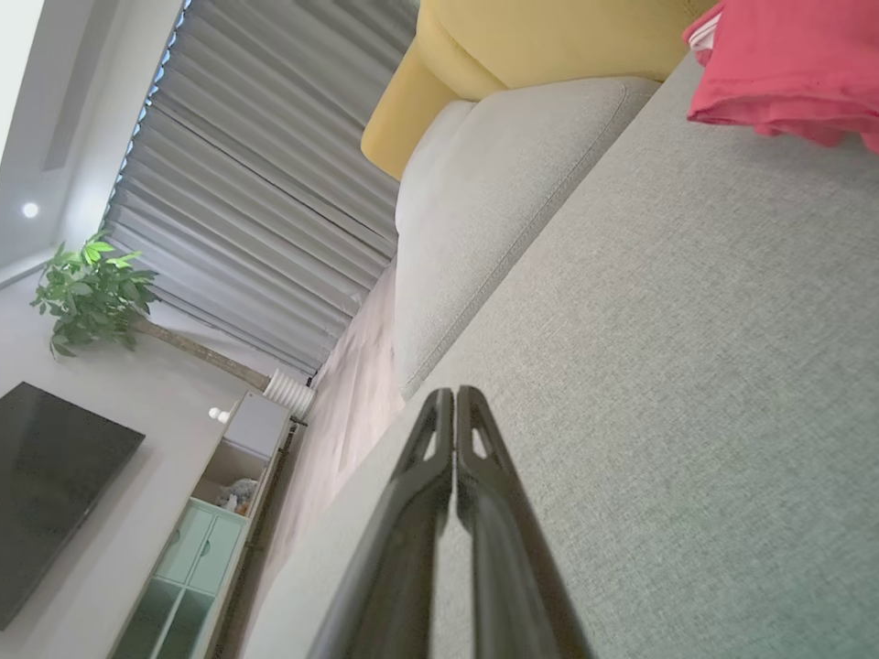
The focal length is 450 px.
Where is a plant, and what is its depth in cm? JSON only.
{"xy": [88, 293], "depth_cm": 280.5}
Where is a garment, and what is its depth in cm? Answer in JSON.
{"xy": [862, 78], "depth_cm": 12.8}
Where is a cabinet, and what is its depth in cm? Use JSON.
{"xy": [203, 549], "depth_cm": 214.5}
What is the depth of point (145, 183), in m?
3.375
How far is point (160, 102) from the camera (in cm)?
313.3
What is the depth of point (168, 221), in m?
3.530
